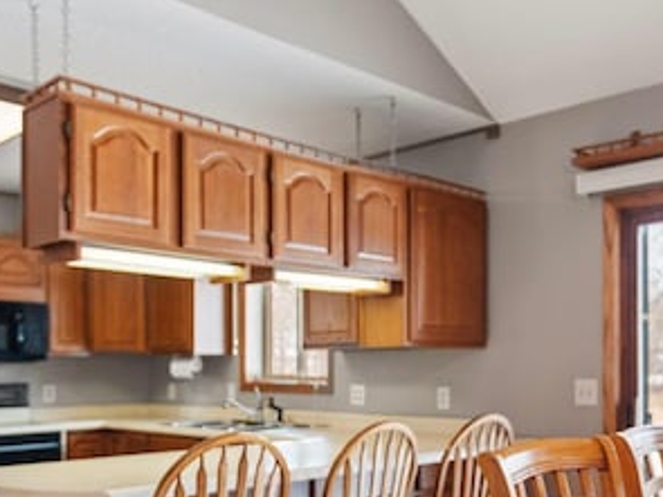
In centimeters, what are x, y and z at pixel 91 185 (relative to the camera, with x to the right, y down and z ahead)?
(-77, -20, 281)

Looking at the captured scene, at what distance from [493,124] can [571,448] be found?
250 cm

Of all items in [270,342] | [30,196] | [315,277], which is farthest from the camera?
[270,342]

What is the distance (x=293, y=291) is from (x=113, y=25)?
2458 mm

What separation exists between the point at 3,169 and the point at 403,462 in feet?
11.8

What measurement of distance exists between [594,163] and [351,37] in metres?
1.17

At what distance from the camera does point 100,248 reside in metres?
2.89

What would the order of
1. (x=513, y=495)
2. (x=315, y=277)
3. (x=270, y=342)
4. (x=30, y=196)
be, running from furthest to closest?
(x=270, y=342) > (x=315, y=277) > (x=30, y=196) > (x=513, y=495)

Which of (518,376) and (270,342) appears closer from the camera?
(518,376)

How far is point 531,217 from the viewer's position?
379 centimetres

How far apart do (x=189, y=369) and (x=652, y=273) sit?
3557mm

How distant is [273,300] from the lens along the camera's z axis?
17.7ft

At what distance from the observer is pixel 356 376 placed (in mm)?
4608

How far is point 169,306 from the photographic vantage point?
5.78 m

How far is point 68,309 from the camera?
19.1 feet

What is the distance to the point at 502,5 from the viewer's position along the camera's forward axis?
131 inches

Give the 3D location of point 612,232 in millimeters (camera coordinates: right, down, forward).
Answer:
(1257, -73, 3394)

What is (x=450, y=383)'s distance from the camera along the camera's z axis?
4090 millimetres

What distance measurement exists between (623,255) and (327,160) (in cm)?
139

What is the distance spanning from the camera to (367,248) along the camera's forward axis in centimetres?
364

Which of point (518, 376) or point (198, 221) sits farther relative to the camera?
point (518, 376)

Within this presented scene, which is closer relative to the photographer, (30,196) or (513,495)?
(513,495)

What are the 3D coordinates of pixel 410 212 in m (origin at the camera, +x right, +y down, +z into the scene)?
(0.39, -0.17, 3.80)
